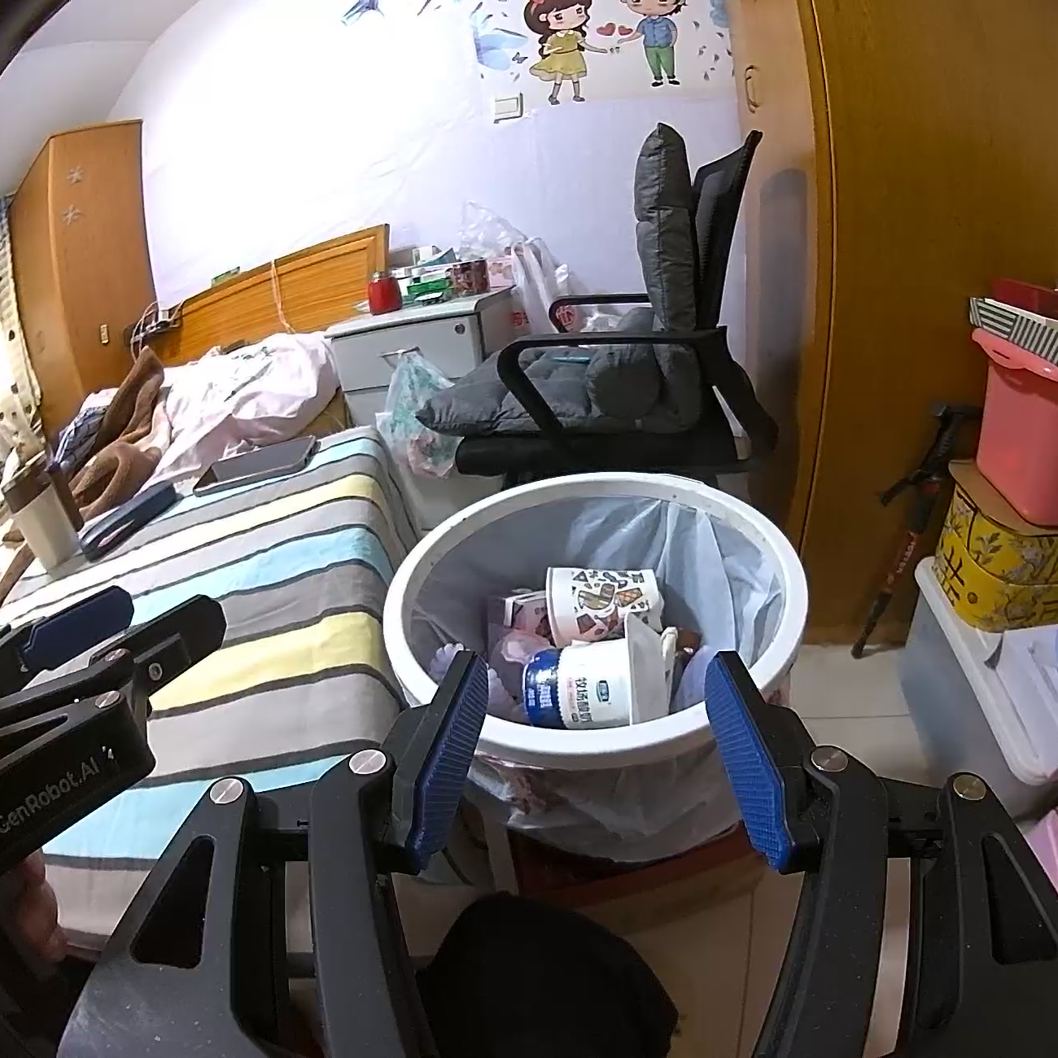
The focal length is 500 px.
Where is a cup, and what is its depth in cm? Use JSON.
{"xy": [592, 604], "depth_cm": 34.3}
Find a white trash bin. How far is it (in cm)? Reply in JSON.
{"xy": [645, 791], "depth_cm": 21.4}
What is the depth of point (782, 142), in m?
0.539
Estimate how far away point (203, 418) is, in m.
0.847
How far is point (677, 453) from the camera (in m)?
0.703
